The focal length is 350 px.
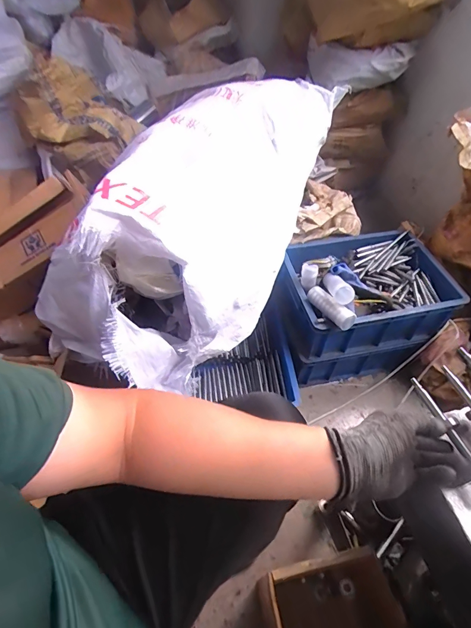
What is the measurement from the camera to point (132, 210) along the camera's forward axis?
594 mm

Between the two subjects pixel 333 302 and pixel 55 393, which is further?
pixel 333 302

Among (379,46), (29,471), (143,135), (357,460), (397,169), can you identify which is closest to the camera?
(29,471)

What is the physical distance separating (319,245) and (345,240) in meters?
0.080

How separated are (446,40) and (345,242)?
0.874m

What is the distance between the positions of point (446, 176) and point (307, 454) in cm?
142.1

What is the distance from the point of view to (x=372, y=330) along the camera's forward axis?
0.863 metres

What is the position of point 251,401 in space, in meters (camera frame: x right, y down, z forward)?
(0.022, 0.122, 0.486)

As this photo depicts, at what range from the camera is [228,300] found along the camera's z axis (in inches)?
28.43

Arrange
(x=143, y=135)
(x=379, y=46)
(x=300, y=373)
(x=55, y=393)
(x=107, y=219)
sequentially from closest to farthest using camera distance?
(x=55, y=393), (x=107, y=219), (x=143, y=135), (x=300, y=373), (x=379, y=46)

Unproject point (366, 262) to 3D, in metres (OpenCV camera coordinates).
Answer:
(0.375, -0.148, 1.003)

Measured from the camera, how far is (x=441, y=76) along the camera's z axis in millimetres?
1251

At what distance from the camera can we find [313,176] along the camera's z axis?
138.3 centimetres

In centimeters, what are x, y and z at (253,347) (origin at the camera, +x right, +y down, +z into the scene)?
(5.1, 9.7, 102.3)

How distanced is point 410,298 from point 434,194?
2.383 feet

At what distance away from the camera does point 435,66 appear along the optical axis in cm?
127.1

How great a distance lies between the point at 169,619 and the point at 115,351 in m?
0.402

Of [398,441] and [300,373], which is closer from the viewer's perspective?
[398,441]

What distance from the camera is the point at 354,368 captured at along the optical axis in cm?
100.8

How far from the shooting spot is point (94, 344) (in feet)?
2.506

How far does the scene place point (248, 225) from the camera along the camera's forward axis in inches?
31.88

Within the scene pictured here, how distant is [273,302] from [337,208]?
35.7 cm

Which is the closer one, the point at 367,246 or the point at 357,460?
the point at 357,460
